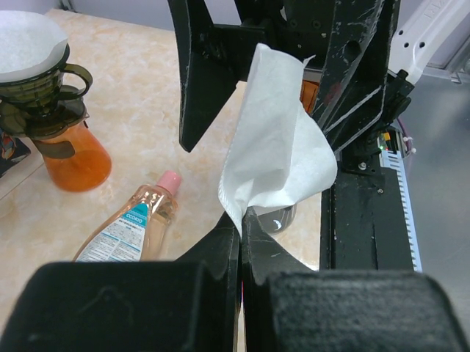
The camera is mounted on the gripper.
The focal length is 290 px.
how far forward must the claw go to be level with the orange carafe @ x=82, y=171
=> 187 mm
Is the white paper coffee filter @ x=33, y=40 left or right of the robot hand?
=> left
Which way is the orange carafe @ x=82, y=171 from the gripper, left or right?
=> left
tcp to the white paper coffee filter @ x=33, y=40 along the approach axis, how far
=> 196 mm
